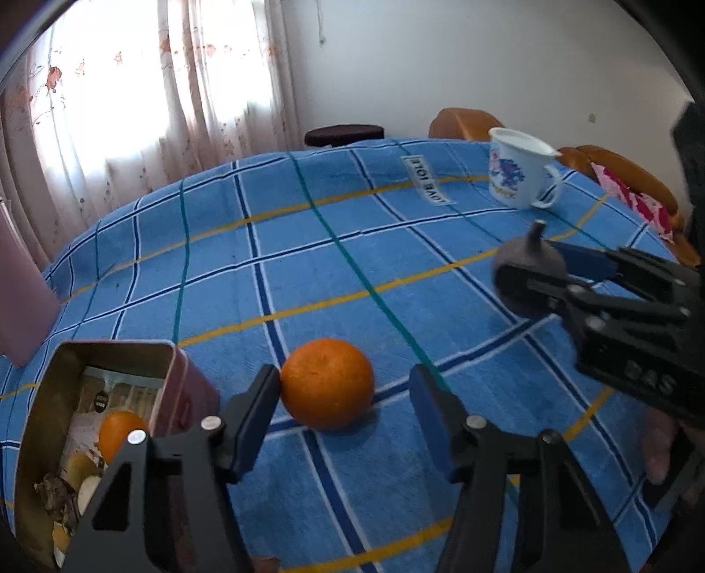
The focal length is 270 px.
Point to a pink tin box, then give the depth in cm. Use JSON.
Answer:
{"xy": [185, 388], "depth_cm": 11.1}

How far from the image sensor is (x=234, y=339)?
174 millimetres

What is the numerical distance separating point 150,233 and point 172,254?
0.058 metres

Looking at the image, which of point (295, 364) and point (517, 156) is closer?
point (295, 364)

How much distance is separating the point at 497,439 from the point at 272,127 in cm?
214.2

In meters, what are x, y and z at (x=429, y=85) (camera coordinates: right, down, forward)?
(0.703, -1.798, 1.624)

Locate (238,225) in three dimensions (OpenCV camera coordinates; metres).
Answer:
(-0.123, -0.088, 0.284)

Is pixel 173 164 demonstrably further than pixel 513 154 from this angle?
Yes

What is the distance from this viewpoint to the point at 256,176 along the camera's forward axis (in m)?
0.294

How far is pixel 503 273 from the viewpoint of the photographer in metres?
0.118

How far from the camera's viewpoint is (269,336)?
0.173m

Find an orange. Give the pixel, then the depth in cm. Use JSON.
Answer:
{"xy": [327, 382], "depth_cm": 11.1}

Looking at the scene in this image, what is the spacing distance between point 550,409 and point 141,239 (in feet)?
1.431

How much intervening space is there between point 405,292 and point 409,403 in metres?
0.087

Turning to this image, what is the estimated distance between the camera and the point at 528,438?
0.065 metres

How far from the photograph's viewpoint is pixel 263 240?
0.262 meters

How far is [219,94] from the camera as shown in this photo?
1.088 meters

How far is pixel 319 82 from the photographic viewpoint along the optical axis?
176.0cm

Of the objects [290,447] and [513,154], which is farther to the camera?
[513,154]
